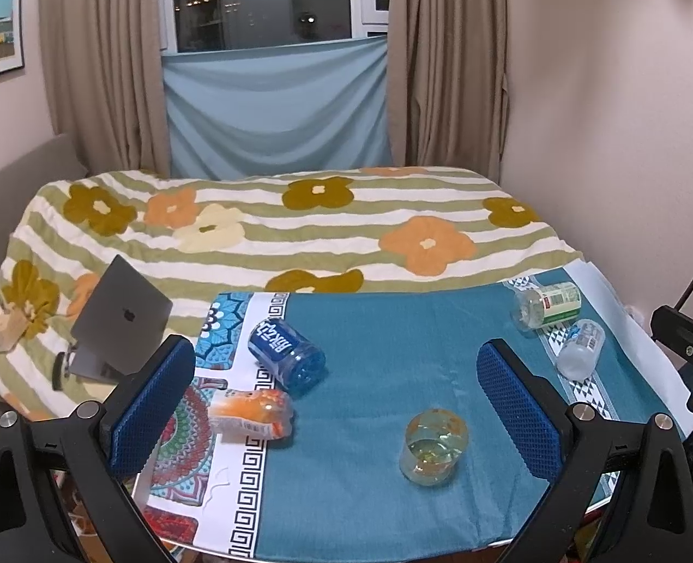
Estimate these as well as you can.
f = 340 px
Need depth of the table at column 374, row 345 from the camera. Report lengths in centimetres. approximately 45.6 centimetres
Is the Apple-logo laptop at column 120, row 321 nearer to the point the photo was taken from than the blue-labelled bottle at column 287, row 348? no
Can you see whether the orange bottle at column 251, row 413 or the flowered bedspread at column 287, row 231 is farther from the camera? the flowered bedspread
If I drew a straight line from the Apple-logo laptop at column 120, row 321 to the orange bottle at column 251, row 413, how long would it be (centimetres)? approximately 48.8 centimetres
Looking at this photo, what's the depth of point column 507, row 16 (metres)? approximately 1.006 metres
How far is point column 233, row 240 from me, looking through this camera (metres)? approximately 0.966 metres
